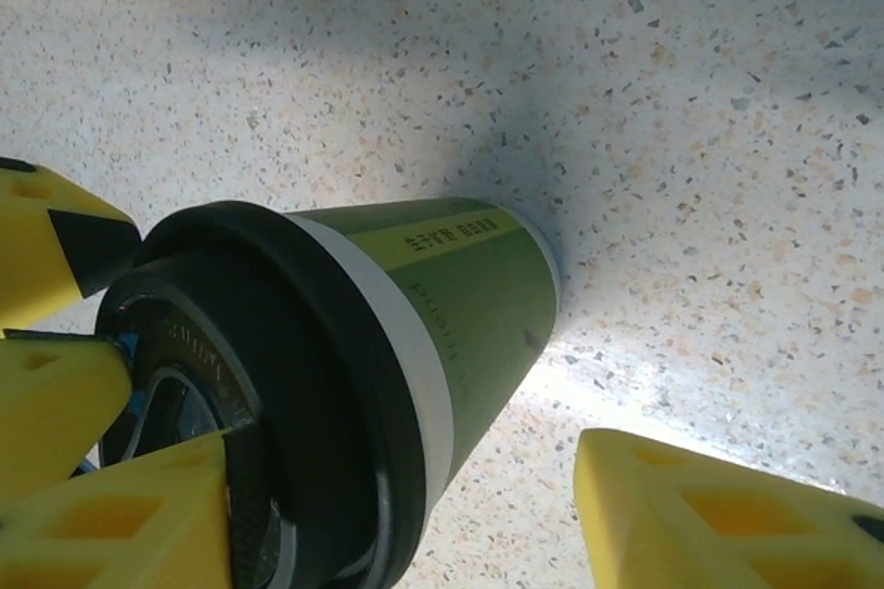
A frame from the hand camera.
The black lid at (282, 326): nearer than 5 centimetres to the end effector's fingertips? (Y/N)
Y
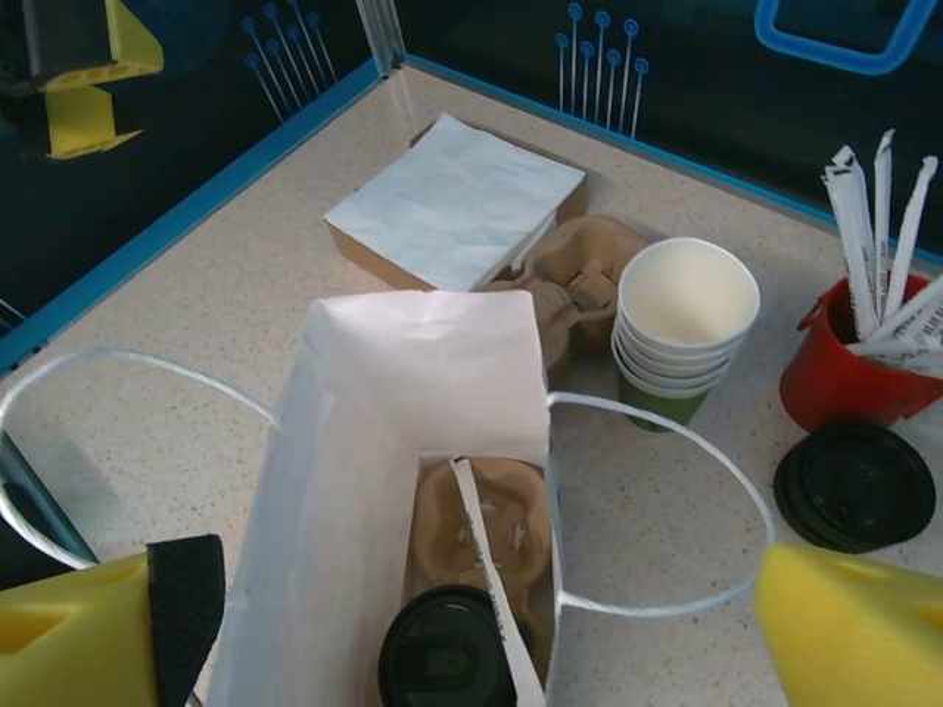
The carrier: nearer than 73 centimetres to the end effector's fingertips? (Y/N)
Y
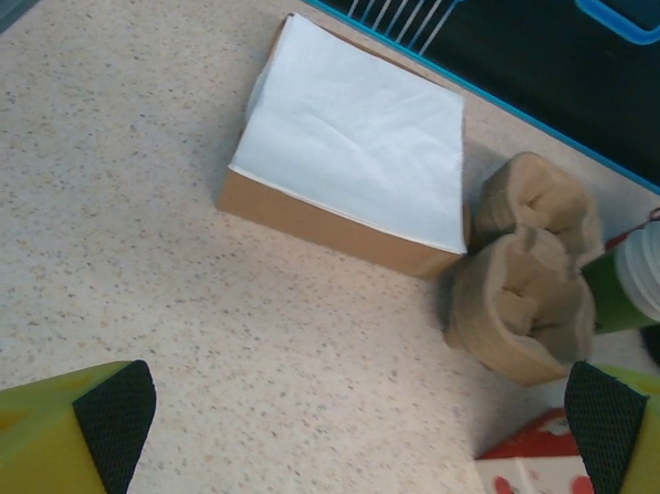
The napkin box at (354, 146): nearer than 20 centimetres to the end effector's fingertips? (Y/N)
N
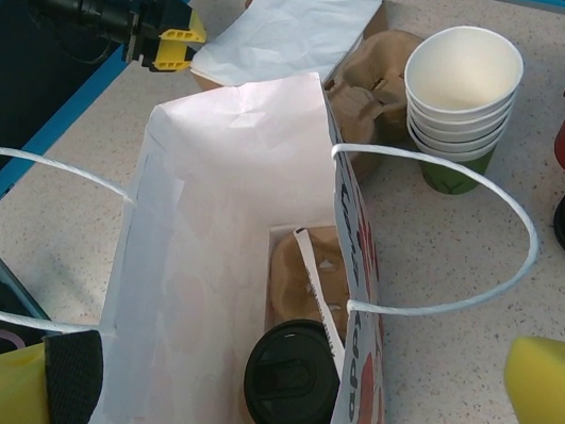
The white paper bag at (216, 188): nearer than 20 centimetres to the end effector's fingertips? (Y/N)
N
